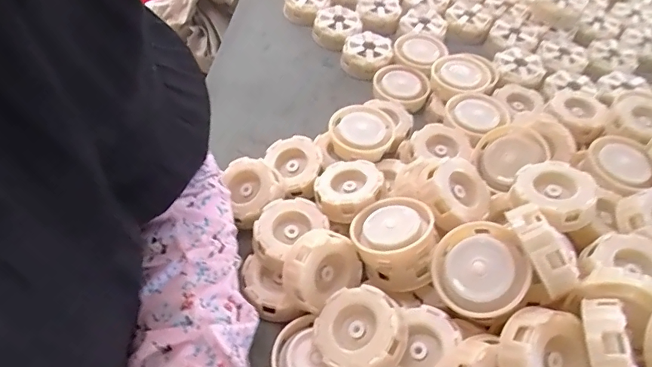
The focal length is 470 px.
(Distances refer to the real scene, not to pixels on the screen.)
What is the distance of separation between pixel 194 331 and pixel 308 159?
21.0 centimetres

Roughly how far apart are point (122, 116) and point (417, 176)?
23.2cm

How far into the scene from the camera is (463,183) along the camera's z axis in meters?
0.38

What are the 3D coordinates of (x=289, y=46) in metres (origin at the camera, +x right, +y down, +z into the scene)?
(-0.045, -0.170, 0.585)

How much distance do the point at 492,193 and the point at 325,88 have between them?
21.9 cm

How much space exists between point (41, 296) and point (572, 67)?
578 mm

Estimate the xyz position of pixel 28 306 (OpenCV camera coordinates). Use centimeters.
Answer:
(-12.6, 5.2, 19.8)

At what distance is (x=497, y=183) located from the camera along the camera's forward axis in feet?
1.36

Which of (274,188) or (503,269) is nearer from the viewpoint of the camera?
(503,269)

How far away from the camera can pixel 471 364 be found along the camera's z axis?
282 millimetres

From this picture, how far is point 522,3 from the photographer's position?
0.62 m

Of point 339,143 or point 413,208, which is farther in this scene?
point 339,143

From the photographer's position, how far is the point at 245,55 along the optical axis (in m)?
0.58

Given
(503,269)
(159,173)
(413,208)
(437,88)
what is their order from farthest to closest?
1. (437,88)
2. (413,208)
3. (503,269)
4. (159,173)

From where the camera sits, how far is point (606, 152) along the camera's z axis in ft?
1.38

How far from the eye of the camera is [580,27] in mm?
625

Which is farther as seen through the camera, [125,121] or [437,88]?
[437,88]

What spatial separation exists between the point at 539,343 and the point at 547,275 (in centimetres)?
4.2

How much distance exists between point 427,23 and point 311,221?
1.097 ft

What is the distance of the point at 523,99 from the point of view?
1.691 feet

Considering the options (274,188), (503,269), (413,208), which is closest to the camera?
(503,269)

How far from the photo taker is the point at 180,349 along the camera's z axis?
0.26 metres

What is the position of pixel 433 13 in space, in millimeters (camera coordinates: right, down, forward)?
(137, -216, 594)
